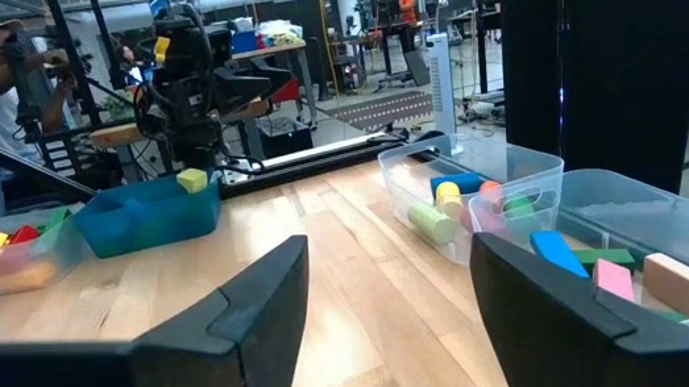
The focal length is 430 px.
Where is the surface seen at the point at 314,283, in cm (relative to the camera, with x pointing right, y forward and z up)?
(-3.0, 43.0, -9.0)

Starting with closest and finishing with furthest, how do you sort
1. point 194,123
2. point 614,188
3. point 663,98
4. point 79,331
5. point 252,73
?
point 614,188 < point 79,331 < point 252,73 < point 194,123 < point 663,98

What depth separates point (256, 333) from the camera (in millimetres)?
66

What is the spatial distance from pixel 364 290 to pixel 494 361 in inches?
5.47

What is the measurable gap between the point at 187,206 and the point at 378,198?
26.2cm

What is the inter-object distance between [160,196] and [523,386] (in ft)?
2.10

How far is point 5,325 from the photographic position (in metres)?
0.46

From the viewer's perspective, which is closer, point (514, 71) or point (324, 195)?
point (324, 195)

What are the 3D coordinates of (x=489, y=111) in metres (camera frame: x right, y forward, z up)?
(1.265, 3.704, 0.720)

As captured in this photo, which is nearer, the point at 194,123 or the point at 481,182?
the point at 481,182

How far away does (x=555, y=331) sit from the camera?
0.07 meters

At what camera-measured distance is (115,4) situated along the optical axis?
2.84 meters

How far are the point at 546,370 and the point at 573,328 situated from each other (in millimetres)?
13

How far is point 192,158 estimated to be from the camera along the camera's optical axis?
2.288 ft

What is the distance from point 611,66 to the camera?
2.08 metres

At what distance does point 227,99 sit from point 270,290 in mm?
540

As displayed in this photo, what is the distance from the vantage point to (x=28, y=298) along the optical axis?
50.7 cm

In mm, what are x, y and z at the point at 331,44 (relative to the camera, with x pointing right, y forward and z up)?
(-120, 3878, 1363)

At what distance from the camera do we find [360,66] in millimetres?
3965

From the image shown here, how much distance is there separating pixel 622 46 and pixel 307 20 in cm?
241.4

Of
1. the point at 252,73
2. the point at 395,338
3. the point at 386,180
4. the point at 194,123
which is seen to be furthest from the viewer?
the point at 194,123

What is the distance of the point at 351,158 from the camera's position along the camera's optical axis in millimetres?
780

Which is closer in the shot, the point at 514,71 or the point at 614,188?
the point at 614,188
